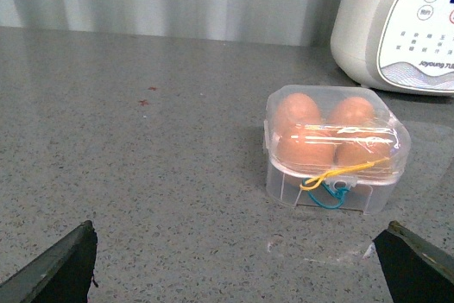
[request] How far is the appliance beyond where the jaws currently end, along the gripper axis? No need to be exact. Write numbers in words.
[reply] Fourteen inches
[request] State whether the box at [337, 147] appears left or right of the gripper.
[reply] Right
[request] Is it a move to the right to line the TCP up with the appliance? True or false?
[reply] True
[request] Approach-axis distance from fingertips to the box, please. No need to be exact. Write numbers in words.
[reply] Six inches
